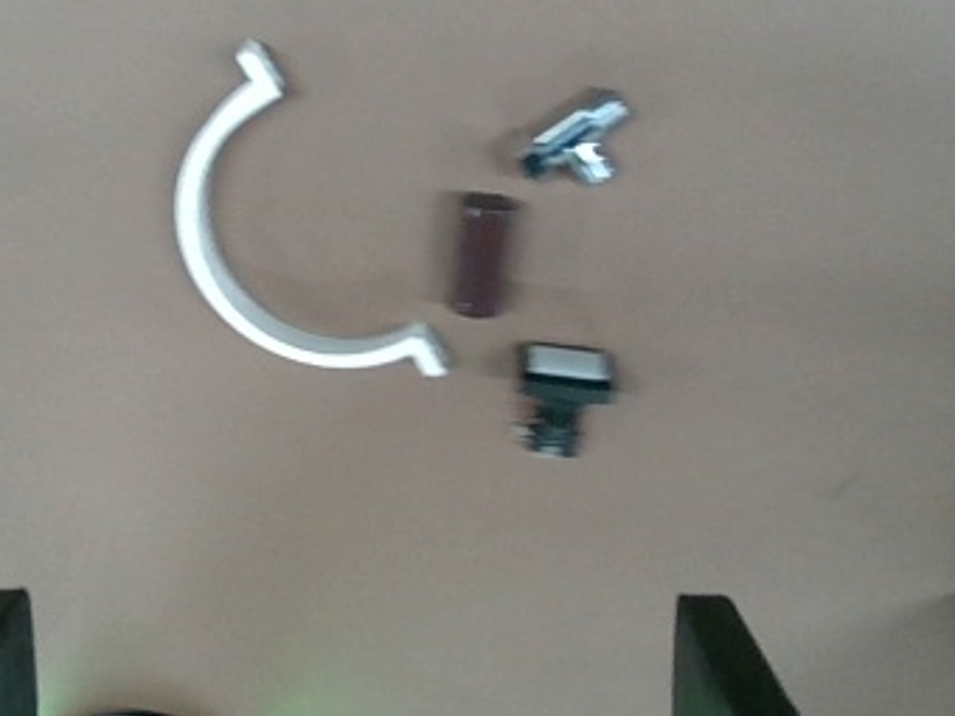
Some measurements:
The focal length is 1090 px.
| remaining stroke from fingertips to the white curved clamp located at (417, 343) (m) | 0.42 |
